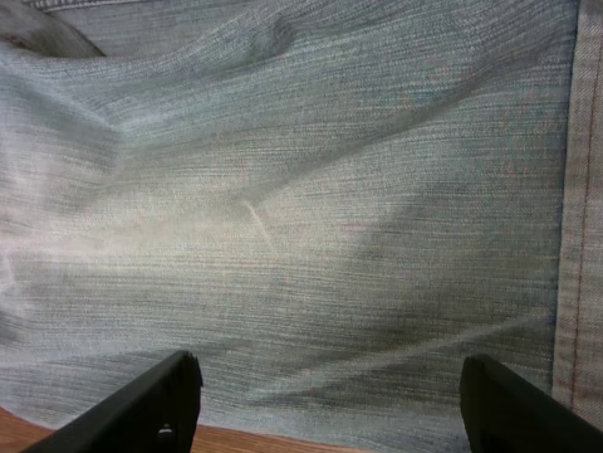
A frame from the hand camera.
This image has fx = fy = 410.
Let me know the depth of the surface at (385, 84). Use a full sentence.
=> From the viewpoint of this photo, the surface at (385, 84) is 0.163 m away.
What's the straight distance from the shorts @ (307, 189) over to the surface at (278, 407)? Use a full sentence.
=> The surface at (278, 407) lies at a distance from the shorts @ (307, 189) of about 0.117 m.
In three-dimensional space, how far apart are the surface at (295, 407) and the surface at (506, 176)? Use a full sentence.
=> A string stretched from the surface at (295, 407) to the surface at (506, 176) would measure 0.151 m.
Estimate the distance from the camera to the surface at (295, 407). Tell me briefly.
=> The surface at (295, 407) sits 0.211 m from the camera.
Compute the depth of the shorts @ (307, 189) in camera coordinates. Use a full sentence.
=> Along the camera's viewing axis, the shorts @ (307, 189) are 0.184 m out.
quick check: the surface at (249, 235) or the surface at (506, 176) closer to cam? Use a full sentence.
=> Checking the surface at (249, 235) against the surface at (506, 176), the one with less depth is the surface at (506, 176).
Tell me the distance between the camera and the surface at (21, 360). Tell me briefly.
=> The depth of the surface at (21, 360) is 0.300 m.
Tell me how far into the scene the surface at (255, 369) sits, measured from the camera. Use a full sentence.
=> From the viewpoint of this photo, the surface at (255, 369) is 0.216 m away.
